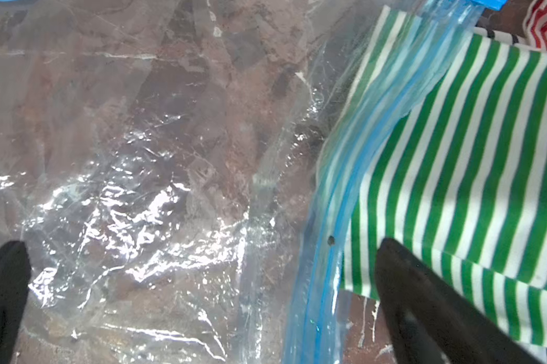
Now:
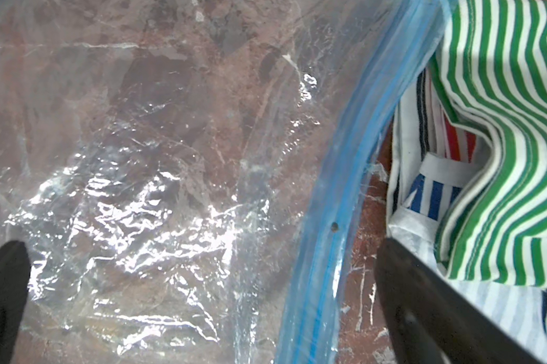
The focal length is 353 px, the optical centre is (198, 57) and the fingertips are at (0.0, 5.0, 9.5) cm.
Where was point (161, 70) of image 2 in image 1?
[178, 81]
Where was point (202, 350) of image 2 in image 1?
out of view
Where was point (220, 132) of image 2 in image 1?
[233, 146]
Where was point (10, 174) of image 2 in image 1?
[26, 180]
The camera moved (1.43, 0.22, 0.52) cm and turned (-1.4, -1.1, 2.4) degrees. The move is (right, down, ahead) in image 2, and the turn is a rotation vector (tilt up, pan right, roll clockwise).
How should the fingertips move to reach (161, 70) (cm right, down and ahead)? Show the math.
In image 1: (178, 81)
Lens distortion: small
With the camera's turn undone = (178, 81) rotated by (1.4, 1.1, -2.4) degrees = (186, 73)
Disparity in x = 186 − 161 = 25 px
Pixels from centre = 186 − 198 = -12 px
Depth = (focal length × move right − pixels from centre × move ahead) ÷ disparity = (353 × 1.43 − (-12) × 0.52) ÷ 25 = (504.79 − (-6.24)) ÷ 25 = 511.03 ÷ 25 = 20.4 cm
Right of the camera = (x − centre x) × depth ÷ focal length = (161 − 198) × 20.4 ÷ 353 = -2.1 cm
Down from the camera = (y − centre y) × depth ÷ focal length = (70 − 57) × 20.4 ÷ 353 = 0.8 cm
From the fingertips = (right, down, depth) − fingertips = (-2.1, 0.8, 20.4) − (0.0, 5.0, 9.5) = (-2.1, -4.2, 10.9) cm
Would the fingertips close on that exact spot? no
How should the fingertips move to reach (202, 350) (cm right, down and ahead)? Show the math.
In image 1: out of view, so can't triangulate
Estimated depth ≈ 20.5 cm
Right of the camera ≈ 0.2 cm
Down from the camera ≈ 16.0 cm
From the fingertips = (right, down, depth) − fingertips = (0.2, 16.0, 20.5) − (0.0, 5.0, 9.5) = (0.2, 11.0, 11.0) cm
Would the fingertips close on that exact spot? no
